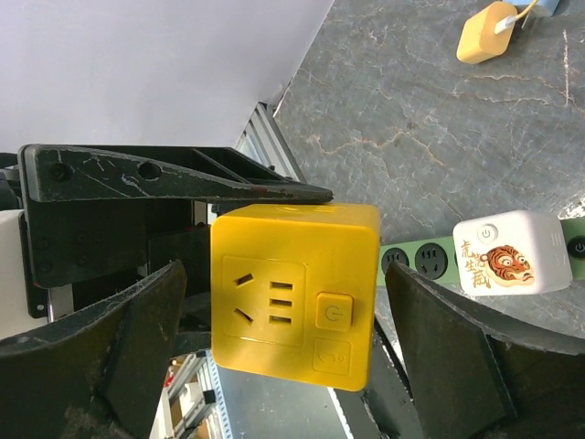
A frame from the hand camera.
Knock the power button @ column 488, row 232 into the yellow cube @ column 295, row 267: which way does the yellow cube @ column 295, row 267 go on camera, right or left? Answer: left
Is the yellow cube @ column 295, row 267's pixel column index in the image higher than the green strip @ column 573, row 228's? Answer: no
Of the gripper's right or left sides in the wrist camera view, which one has the green strip? Answer: right
Pulled directly away from the camera, would the yellow cube @ column 295, row 267 lead the way ahead of the green strip? Answer: no
Were the two exactly the same model, which would appear bigger in this gripper's view, the green strip or the yellow cube @ column 295, row 267? Answer: the yellow cube
Is the power button @ column 488, row 232 lost if only the left half of the frame is kept? Answer: yes
